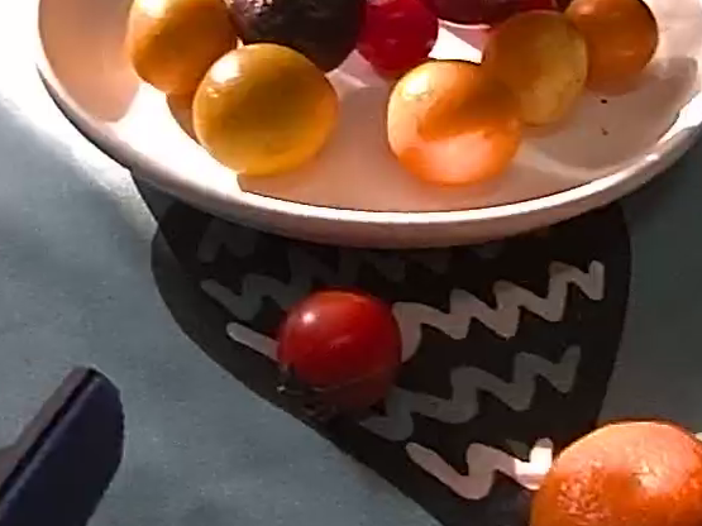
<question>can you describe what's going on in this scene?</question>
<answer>a pale plate holding yellow, orange, red and dark round produce sits on a blue-grey surface in strong light. a shiny red one and an orange one lie off the plate, near a dark patch with light zigzags. a dark blue gripper tip pokes in at the lower left.</answer>
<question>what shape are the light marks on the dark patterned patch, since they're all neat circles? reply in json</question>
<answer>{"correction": "the marks aren't circles", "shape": "zigzag lines"}</answer>
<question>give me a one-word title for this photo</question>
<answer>produce</answer>
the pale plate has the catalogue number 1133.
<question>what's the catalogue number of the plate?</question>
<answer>it's 1133</answer>
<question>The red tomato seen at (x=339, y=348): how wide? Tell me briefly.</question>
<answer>1.2 inches wide.</answer>
